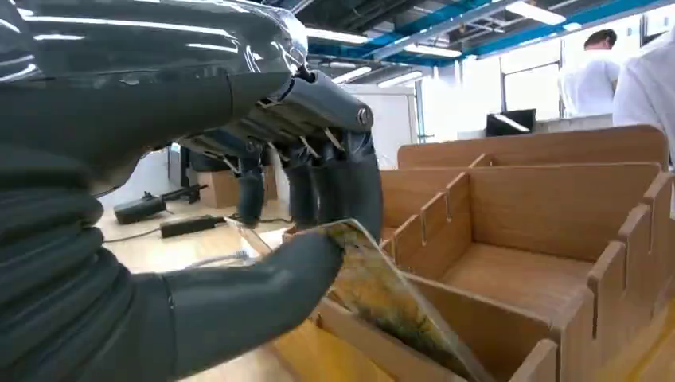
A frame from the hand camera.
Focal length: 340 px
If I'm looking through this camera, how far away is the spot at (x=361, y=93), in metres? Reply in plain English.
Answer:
The z-distance from the camera to the spot at (x=361, y=93) is 0.572 metres.
